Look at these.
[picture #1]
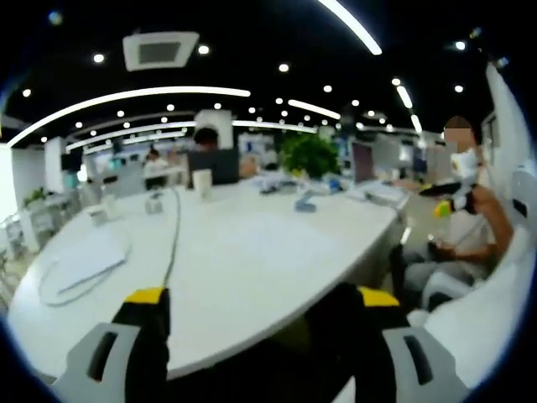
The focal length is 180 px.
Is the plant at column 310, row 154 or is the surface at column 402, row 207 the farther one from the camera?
plant at column 310, row 154
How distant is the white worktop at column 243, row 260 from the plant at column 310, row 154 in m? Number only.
0.636
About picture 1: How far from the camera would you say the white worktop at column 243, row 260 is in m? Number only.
0.334
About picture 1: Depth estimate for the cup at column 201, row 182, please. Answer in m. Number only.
0.692
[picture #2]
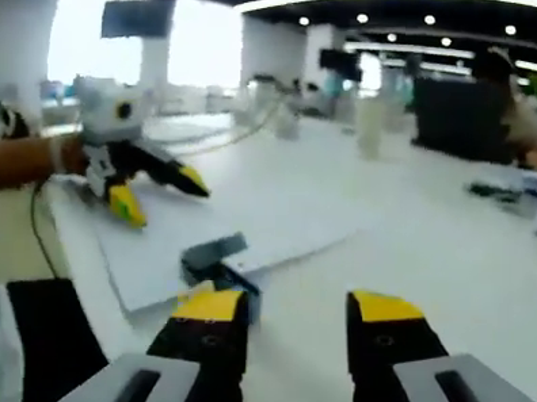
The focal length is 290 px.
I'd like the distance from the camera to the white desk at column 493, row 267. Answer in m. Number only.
0.213
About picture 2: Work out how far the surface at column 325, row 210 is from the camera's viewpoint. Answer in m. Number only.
0.341
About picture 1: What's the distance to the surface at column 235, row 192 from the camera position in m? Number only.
0.889
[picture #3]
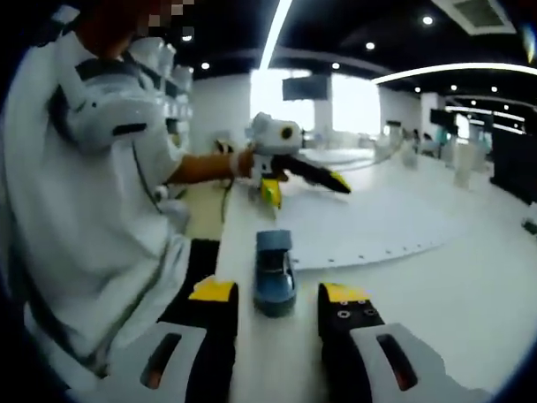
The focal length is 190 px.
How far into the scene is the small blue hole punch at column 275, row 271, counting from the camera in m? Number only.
0.116
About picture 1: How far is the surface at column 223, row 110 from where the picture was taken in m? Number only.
5.581
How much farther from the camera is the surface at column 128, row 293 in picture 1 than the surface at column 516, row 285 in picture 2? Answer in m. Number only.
0.032
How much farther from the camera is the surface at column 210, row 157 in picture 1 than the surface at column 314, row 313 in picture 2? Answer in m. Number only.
0.798
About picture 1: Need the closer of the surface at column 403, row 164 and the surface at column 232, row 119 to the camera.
surface at column 403, row 164
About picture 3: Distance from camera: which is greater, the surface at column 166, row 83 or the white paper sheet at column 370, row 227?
surface at column 166, row 83
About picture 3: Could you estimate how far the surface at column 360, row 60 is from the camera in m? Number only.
3.255
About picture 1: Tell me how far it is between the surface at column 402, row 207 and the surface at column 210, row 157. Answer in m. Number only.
1.028
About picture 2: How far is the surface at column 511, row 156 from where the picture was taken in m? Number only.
0.663
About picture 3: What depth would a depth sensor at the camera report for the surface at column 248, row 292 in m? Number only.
0.132
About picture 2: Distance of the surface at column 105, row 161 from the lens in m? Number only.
0.287
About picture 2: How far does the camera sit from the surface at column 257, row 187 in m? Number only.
0.406
